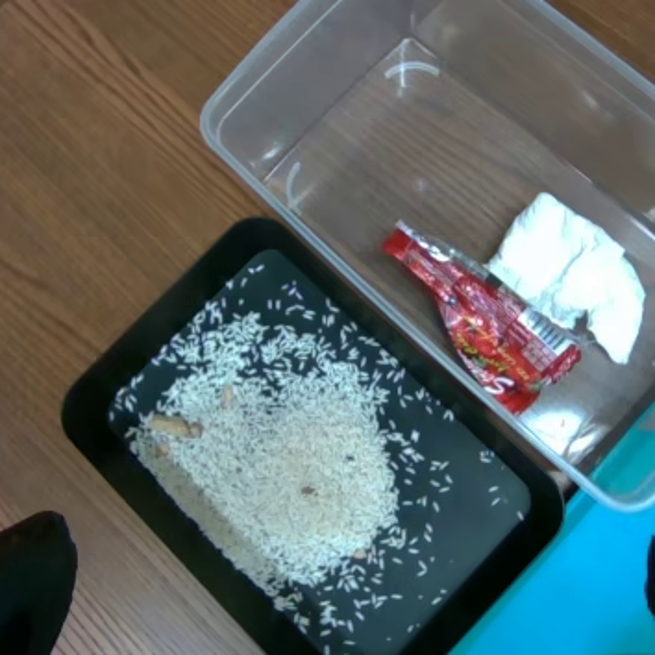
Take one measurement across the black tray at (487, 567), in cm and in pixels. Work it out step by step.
Actual size ≈ 28.4 cm
Opposite edges: (153, 307), (471, 625)
Apparent size = √((471 − 153)² + (625 − 307)²) = 450 px
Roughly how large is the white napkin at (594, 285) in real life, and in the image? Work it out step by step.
Actual size ≈ 9.8 cm
Opposite edges: (511, 229), (641, 317)
Apparent size = √((641 − 511)² + (317 − 229)²) = 157 px
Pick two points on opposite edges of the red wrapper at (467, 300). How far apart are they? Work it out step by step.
Actual size ≈ 13.2 cm
Opposite edges: (396, 229), (549, 382)
Apparent size = √((549 − 396)² + (382 − 229)²) = 216 px
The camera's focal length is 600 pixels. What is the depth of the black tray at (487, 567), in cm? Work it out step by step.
Distance = focal length × actual size ÷ apparent size = 600 × 28.4 ÷ 450 = 37.9 cm
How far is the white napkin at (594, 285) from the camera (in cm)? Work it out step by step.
Distance = focal length × actual size ÷ apparent size = 600 × 9.8 ÷ 157 = 37.5 cm
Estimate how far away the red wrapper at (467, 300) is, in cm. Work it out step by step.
Distance = focal length × actual size ÷ apparent size = 600 × 13.2 ÷ 216 = 36.7 cm
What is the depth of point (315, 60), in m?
0.377
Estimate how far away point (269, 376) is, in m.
0.407
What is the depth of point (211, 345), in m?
0.413
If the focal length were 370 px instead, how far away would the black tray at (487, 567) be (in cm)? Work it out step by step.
Distance = focal length × actual size ÷ apparent size = 370 × 28.4 ÷ 450 = 23.4 cm
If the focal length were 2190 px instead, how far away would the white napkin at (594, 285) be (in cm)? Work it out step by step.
Distance = focal length × actual size ÷ apparent size = 2190 × 9.8 ÷ 157 = 136.7 cm
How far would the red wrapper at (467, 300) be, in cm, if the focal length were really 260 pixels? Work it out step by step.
Distance = focal length × actual size ÷ apparent size = 260 × 13.2 ÷ 216 = 15.9 cm
